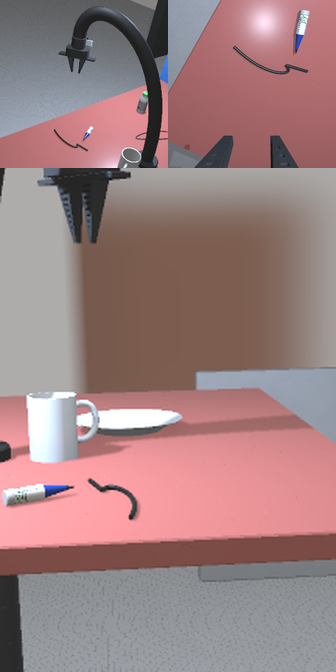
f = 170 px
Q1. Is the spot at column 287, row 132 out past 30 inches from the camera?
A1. no

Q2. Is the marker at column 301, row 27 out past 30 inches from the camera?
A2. no

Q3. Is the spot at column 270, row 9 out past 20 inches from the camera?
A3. no

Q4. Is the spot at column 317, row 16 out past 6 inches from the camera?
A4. yes

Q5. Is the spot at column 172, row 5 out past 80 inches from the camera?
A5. no

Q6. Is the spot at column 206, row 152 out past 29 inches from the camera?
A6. no

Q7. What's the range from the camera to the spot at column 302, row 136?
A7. Approximately 18.5 inches.

